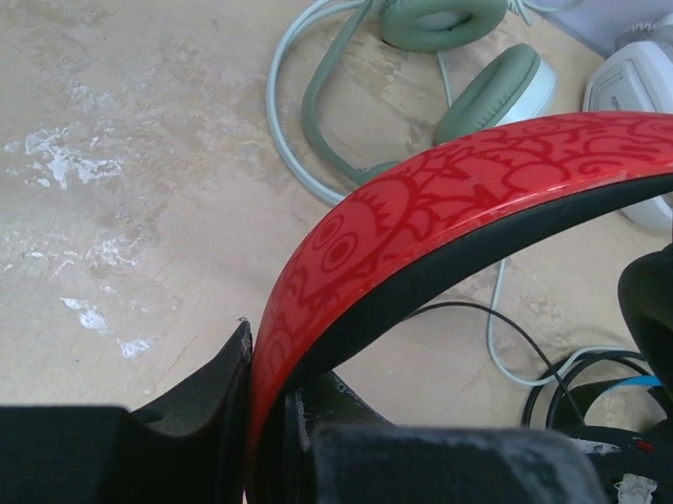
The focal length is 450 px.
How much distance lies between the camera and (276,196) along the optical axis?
14.71 inches

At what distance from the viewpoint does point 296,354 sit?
0.281 ft

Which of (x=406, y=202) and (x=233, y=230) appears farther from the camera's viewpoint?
(x=233, y=230)

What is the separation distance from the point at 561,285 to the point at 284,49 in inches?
13.85

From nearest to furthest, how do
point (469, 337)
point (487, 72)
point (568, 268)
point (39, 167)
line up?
point (39, 167)
point (487, 72)
point (469, 337)
point (568, 268)

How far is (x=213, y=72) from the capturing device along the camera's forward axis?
364 mm

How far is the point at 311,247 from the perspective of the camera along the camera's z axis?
0.328 ft

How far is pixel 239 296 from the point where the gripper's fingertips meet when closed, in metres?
0.216

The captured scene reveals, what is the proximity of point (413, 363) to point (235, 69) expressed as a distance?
0.296 meters

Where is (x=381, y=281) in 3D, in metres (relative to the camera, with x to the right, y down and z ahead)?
(0.008, 0.005, 0.081)

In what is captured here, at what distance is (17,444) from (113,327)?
12.73 inches

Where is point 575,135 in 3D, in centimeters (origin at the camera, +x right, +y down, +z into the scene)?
(4.4, -2.1, 8.6)

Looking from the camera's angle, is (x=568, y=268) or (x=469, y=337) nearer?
(x=469, y=337)

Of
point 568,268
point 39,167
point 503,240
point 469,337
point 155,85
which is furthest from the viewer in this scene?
point 568,268

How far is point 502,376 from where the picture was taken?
17.26 inches

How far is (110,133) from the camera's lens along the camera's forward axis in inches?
13.01

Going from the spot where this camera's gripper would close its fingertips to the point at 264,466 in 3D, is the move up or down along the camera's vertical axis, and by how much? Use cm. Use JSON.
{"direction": "down", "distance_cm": 2.1}

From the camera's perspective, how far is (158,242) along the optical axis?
33.6 cm

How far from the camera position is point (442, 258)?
8.3 centimetres

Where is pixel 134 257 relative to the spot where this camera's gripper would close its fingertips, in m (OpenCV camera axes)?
(-0.133, -0.022, 0.182)

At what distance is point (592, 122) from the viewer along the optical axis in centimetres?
9.0

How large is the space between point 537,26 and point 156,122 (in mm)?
412

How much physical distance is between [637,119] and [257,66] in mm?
340

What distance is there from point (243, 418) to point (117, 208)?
273mm

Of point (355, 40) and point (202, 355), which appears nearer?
point (202, 355)

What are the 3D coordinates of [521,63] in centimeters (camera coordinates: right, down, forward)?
(13.8, -14.2, 35.0)

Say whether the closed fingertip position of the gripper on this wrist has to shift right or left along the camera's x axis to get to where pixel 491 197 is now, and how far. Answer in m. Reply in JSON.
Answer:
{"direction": "right", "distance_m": 0.045}
